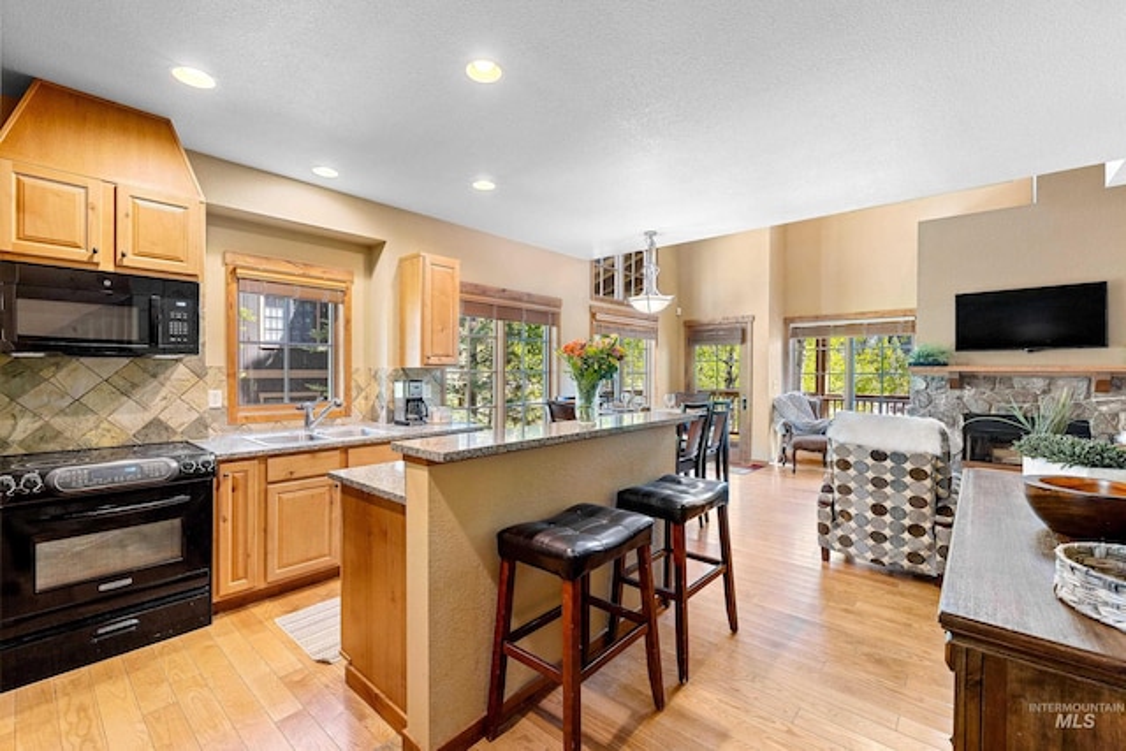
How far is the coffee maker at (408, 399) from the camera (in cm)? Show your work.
Opposite edges: (410, 378), (410, 424)
Real size: about 38.7 cm
Size in the image = 424 - 378 = 46 px
Focal length: about 500 px
Depth = focal length * real size / size in the image = 500 * 38.7 / 46 = 420.7 cm
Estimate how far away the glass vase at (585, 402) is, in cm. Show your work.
Opposite edges: (588, 382), (585, 424)
Real size: about 22.2 cm
Size in the image = sqrt((588 - 585)^2 + (424 - 382)^2) = 42 px
Depth = focal length * real size / size in the image = 500 * 22.2 / 42 = 264.3 cm
